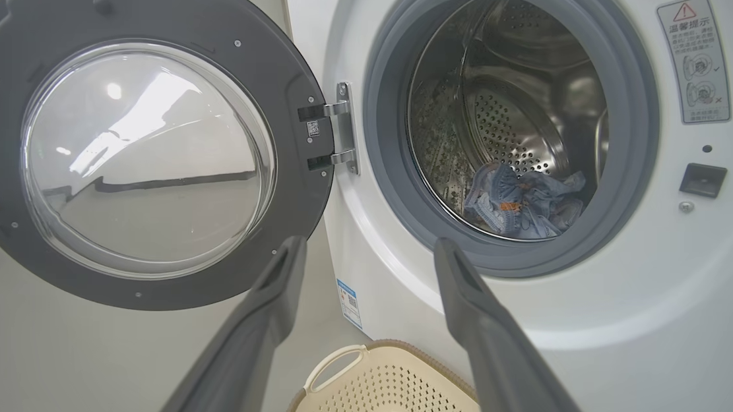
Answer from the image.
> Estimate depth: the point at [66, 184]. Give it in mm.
around 377 mm
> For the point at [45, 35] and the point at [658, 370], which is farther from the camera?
the point at [45, 35]
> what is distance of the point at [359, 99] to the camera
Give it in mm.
around 489 mm
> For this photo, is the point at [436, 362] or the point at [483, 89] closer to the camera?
the point at [436, 362]
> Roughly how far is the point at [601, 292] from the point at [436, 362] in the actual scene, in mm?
around 272 mm
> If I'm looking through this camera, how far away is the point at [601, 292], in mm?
around 312 mm
